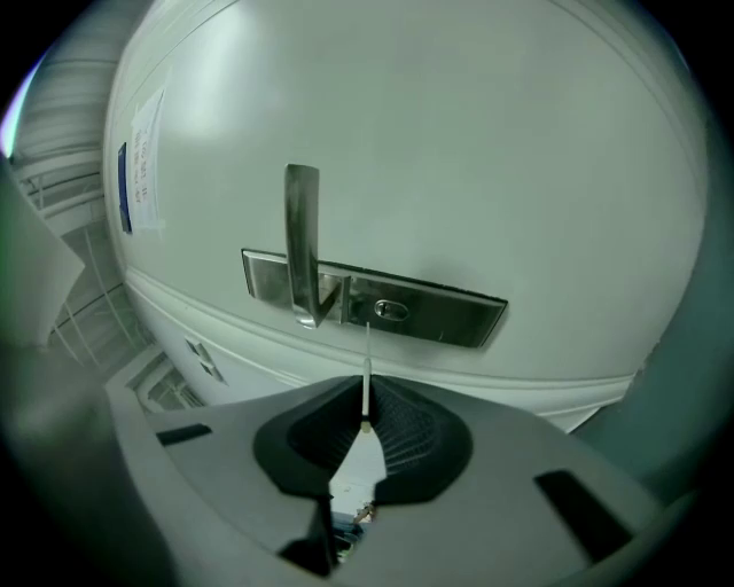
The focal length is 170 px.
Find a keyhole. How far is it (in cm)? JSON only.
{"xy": [391, 311], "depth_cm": 19.3}
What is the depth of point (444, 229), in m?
0.153
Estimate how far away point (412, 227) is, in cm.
15.7
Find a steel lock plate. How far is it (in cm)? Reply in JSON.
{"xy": [453, 318], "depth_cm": 18.5}
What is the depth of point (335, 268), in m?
0.182
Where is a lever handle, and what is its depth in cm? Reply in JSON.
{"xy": [303, 235], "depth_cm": 10.2}
